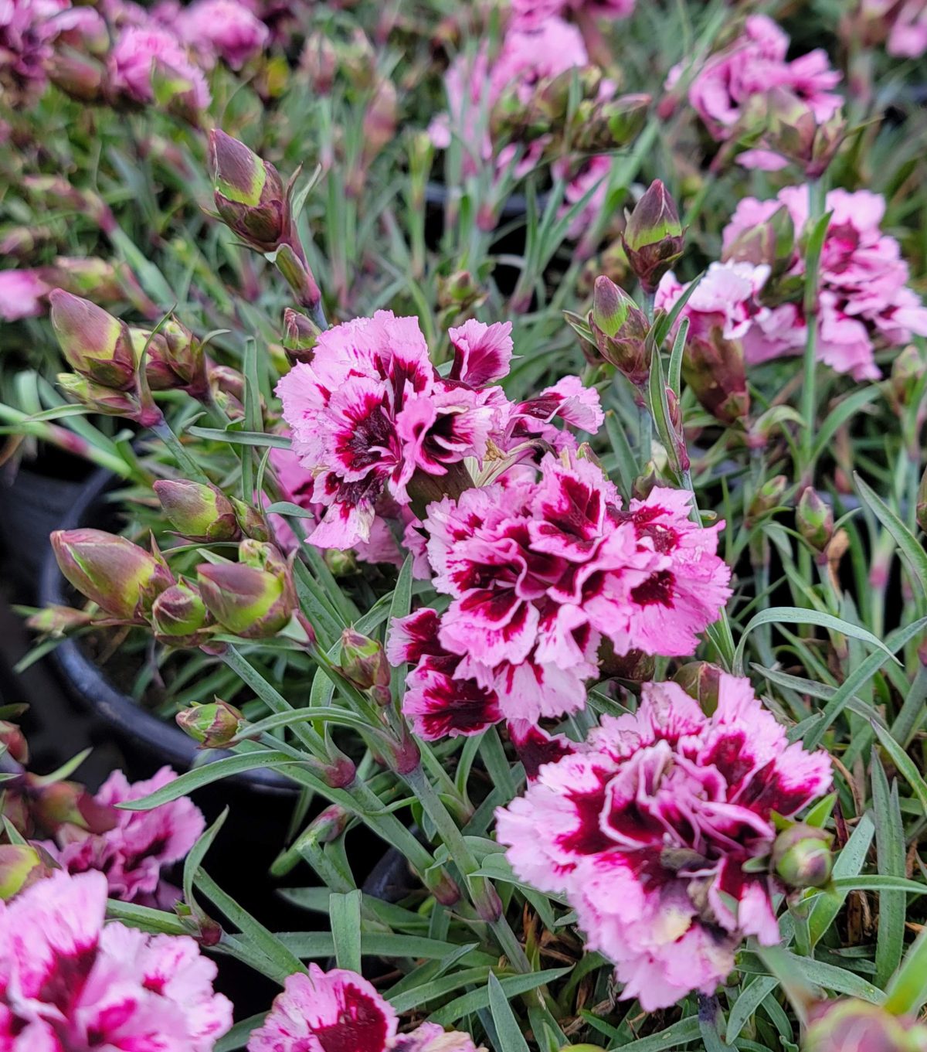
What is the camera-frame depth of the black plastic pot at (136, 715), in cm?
28.1
